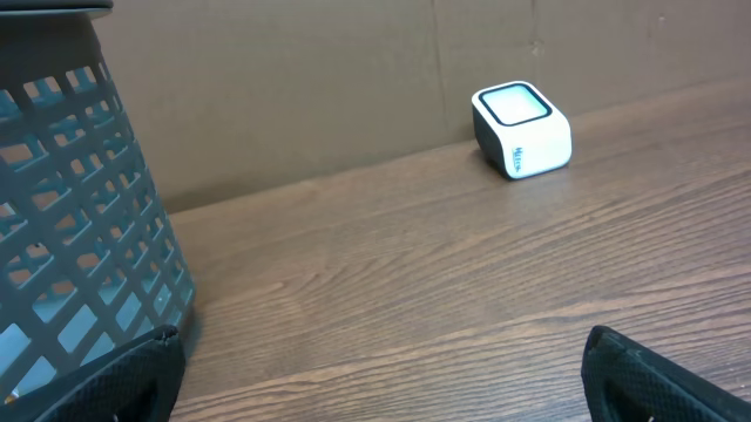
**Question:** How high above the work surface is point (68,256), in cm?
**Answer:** 15.4 cm

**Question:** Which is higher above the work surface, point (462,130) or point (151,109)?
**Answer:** point (151,109)

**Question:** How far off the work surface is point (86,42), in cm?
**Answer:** 25.4 cm

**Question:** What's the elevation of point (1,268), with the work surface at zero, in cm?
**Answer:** 17.2 cm

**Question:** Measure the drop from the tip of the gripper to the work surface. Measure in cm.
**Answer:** 16.8 cm

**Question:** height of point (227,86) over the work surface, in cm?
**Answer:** 16.7 cm

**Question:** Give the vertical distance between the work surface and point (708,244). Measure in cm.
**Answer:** 0.0 cm

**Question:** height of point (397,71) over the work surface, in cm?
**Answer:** 13.0 cm

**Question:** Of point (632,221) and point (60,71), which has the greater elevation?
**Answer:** point (60,71)

